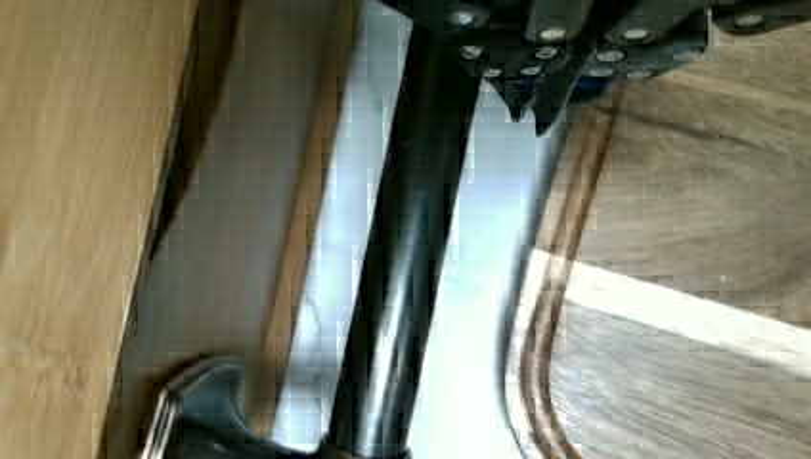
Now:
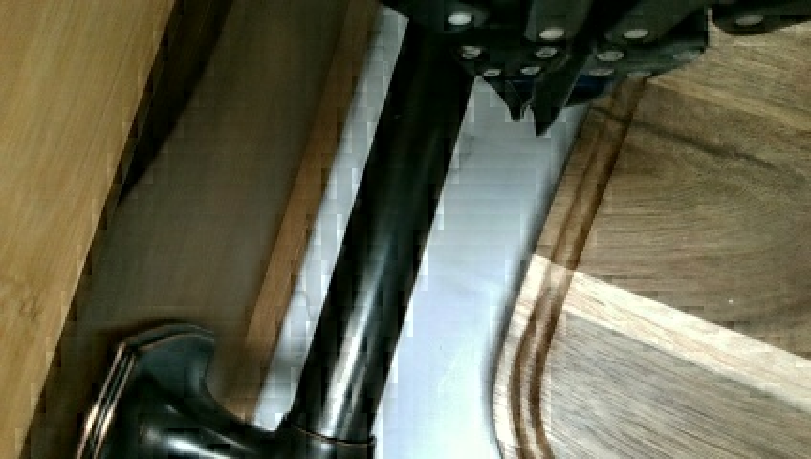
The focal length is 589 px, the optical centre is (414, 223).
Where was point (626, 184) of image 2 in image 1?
[617, 173]
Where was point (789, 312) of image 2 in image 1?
[777, 284]
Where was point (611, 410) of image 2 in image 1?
[616, 389]
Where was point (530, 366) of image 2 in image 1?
[538, 354]
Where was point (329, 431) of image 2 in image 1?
[367, 449]
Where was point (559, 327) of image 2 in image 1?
[562, 316]
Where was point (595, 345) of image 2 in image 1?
[597, 329]
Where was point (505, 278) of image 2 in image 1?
[506, 278]
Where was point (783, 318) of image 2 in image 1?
[772, 289]
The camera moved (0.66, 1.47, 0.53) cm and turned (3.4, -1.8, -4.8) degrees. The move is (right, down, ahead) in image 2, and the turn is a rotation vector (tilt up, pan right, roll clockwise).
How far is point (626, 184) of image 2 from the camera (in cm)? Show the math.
Same point in image 1: (617, 173)
Lens distortion: small
Without the rotation = (617, 173) rotated by (-3.4, 1.8, 4.8) degrees = (639, 226)
Parallax in y = 226 - 184 = 42 px
Pixels from centre = 226 - 223 = 3 px
Depth = (focal length × move down - pixels from centre × move ahead) / parallax = (589 × 1.47 - 3 × 0.53) / 42 = (865.83 - 1.59) / 42 = 864.24 / 42 = 20.6 cm
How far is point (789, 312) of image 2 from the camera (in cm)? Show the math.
Same point in image 1: (777, 284)
Lens distortion: small
Without the rotation = (777, 284) rotated by (-3.4, 1.8, 4.8) degrees = (799, 353)
Parallax in y = 353 - 312 = 41 px
Pixels from centre = 353 - 223 = 130 px
Depth = (focal length × move down - pixels from centre × move ahead) / parallax = (589 × 1.47 - 130 × 0.53) / 41 = (865.83 - 68.9) / 41 = 796.93 / 41 = 19.4 cm
